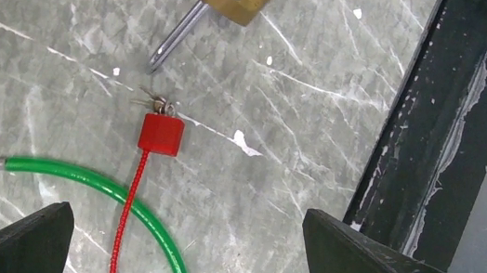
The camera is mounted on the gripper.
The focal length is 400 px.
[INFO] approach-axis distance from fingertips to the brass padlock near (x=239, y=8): 20cm
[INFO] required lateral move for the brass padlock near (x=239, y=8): Right
